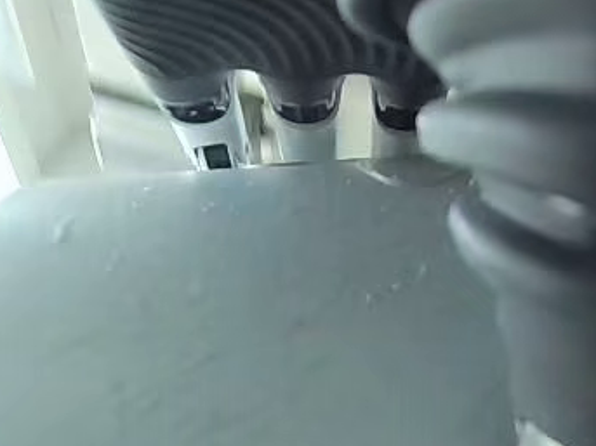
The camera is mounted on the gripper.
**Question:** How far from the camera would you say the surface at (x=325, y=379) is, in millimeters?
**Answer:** 83 millimeters

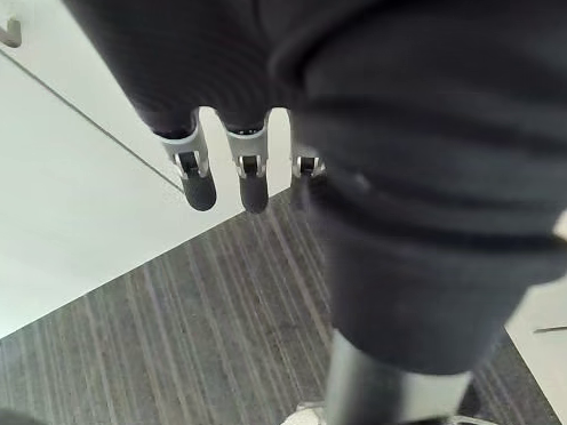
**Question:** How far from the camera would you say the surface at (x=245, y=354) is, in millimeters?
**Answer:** 620 millimeters

